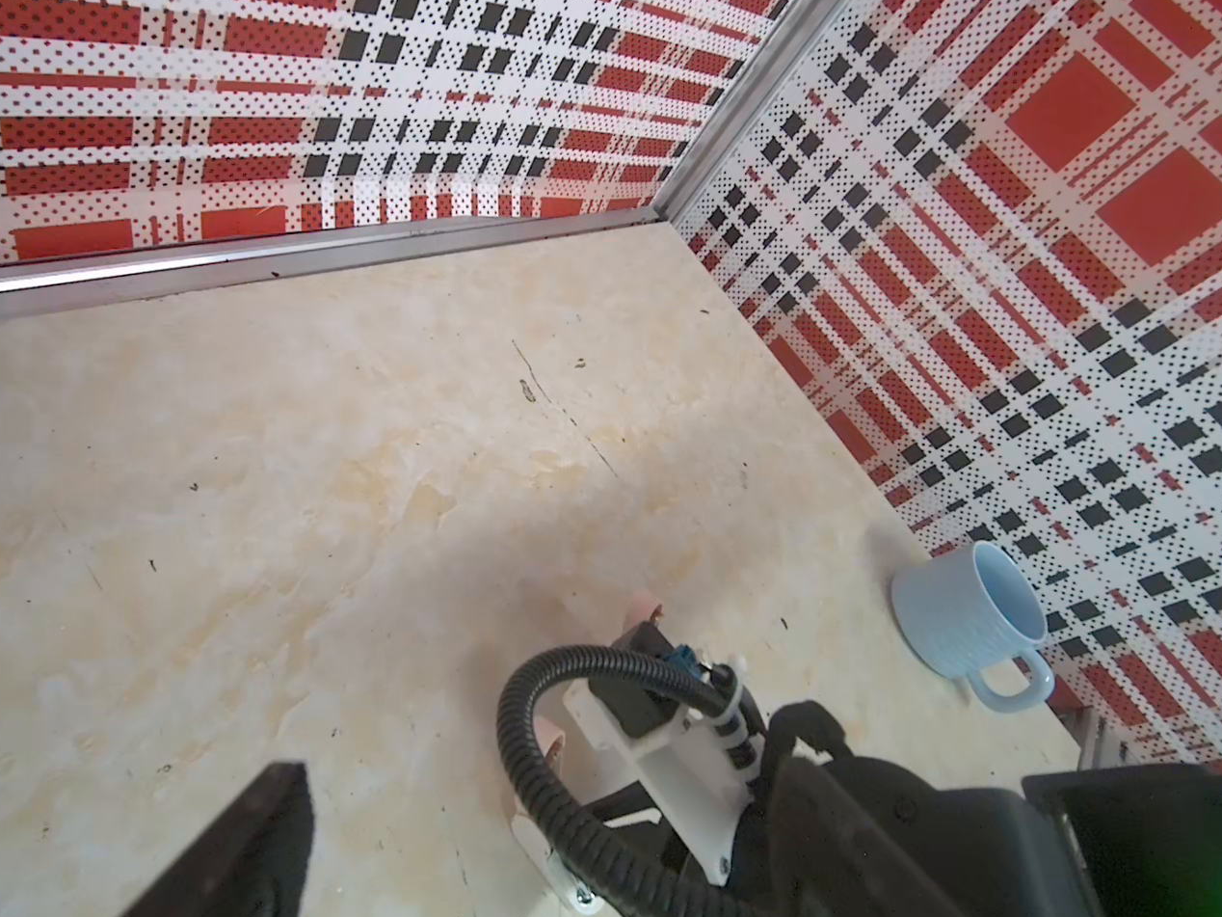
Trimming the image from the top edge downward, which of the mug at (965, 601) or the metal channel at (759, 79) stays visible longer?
The mug.
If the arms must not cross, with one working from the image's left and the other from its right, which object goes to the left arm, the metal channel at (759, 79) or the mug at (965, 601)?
The metal channel.
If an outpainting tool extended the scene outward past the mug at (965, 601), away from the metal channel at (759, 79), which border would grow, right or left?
Right.
